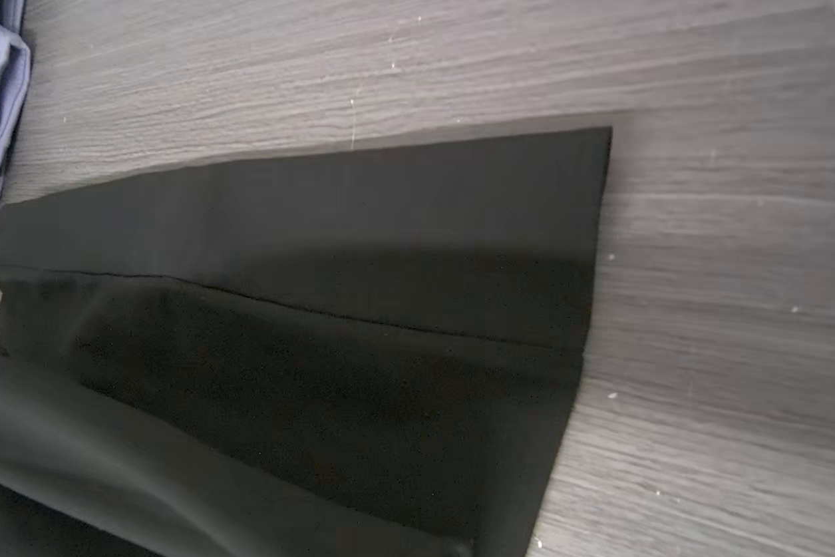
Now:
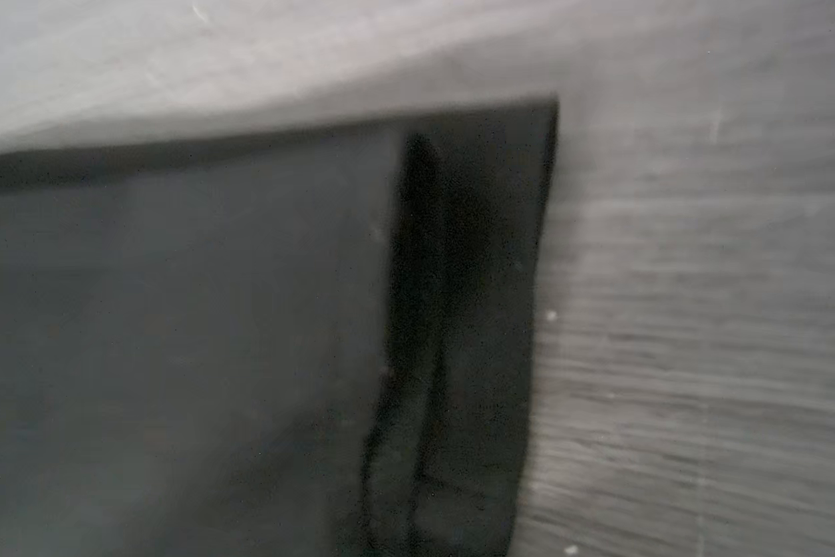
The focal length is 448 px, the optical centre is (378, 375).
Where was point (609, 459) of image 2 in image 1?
[639, 339]
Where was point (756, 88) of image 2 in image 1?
[732, 140]
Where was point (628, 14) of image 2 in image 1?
[667, 96]
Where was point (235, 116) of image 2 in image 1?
[415, 130]
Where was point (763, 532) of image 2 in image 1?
[724, 376]
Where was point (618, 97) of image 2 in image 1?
[659, 139]
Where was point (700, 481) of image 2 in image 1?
[691, 349]
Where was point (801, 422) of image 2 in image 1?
[747, 314]
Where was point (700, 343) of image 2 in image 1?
[695, 272]
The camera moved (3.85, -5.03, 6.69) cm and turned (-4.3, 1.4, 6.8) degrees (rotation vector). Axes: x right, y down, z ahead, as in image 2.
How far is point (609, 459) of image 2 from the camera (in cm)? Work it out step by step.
Same point in image 1: (639, 339)
Lens distortion: small
Without the rotation = (639, 339) rotated by (4.3, -1.4, -6.8) degrees = (619, 276)
Disparity in y = 276 - 459 = -183 px
Pixels from centre = 276 - 375 = -99 px
Depth = (focal length * move down - pixels from centre * move ahead) / disparity = (448 * (-5.03) - (-99) * 6.69) / (-183) = (-2253.44 - (-662.31)) / (-183) = -1591.13 / (-183) = 8.7 cm
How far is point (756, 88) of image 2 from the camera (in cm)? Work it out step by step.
Same point in image 1: (732, 140)
Lens distortion: small, but non-square pixels can throw off triangulation
Depth: about 7.8 cm
